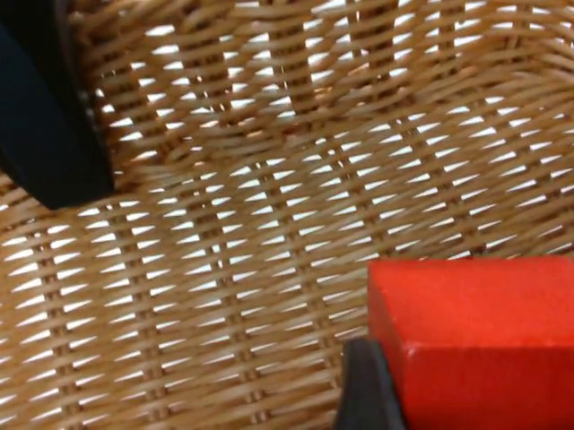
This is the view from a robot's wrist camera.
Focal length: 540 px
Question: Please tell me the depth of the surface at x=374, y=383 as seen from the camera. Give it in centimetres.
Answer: That's 9.2 cm.

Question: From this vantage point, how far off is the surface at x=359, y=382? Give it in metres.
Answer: The surface at x=359, y=382 sits about 0.093 m away.

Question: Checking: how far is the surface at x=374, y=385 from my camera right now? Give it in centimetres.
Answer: About 9.1 cm.

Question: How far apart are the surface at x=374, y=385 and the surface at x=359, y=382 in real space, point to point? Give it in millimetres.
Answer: approx 3 mm

